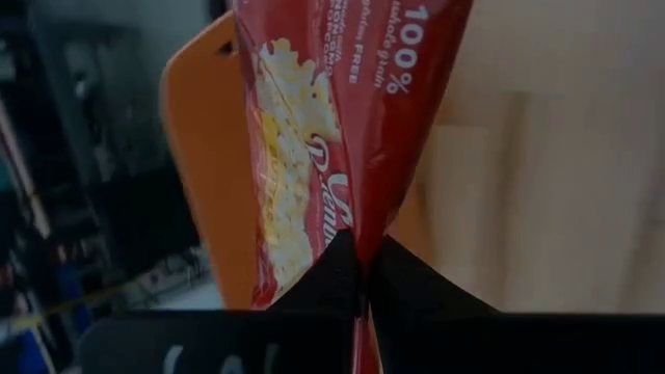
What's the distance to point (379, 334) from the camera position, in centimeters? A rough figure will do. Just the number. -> 9
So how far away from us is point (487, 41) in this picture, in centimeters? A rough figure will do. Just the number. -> 22
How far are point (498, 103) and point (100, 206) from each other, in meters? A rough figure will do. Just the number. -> 2.23
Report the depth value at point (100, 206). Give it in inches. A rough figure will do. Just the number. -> 75
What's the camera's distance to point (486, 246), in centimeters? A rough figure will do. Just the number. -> 26
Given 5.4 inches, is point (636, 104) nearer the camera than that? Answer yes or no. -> No
